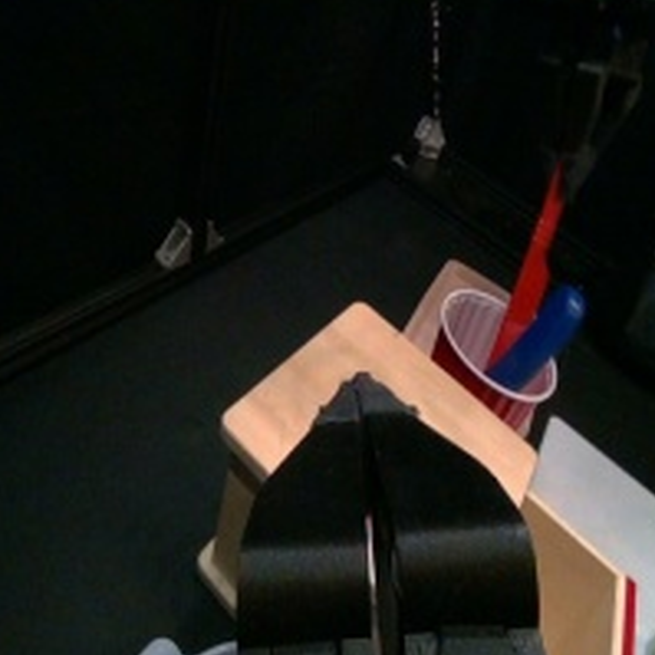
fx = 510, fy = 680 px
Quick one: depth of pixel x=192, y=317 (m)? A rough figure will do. Somewhere near 0.44 m.
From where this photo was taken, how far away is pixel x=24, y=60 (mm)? It's roughly 301 mm from the lens.
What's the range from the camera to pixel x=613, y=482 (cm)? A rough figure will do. Depth: 47 cm.
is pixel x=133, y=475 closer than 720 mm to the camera yes
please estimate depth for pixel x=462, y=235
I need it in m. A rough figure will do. Close to 0.70 m.
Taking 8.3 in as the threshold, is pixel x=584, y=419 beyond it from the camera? yes
